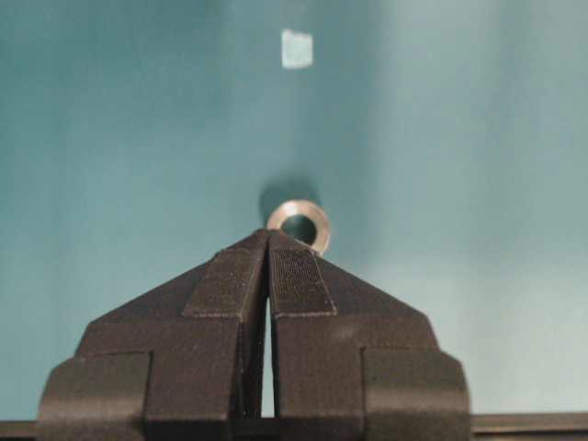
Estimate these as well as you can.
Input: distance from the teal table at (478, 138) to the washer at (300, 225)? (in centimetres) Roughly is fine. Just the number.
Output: 8
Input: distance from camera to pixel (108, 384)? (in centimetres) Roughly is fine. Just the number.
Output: 7
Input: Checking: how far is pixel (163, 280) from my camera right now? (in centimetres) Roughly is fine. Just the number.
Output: 24
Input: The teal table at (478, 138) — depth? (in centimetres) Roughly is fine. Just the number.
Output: 24
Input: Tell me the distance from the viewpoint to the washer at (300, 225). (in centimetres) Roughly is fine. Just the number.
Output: 24
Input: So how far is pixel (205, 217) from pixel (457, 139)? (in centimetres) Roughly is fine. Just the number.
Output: 11
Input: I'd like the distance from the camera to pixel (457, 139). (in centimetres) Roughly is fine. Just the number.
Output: 24
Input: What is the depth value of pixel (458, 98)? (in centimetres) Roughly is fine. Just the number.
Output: 24
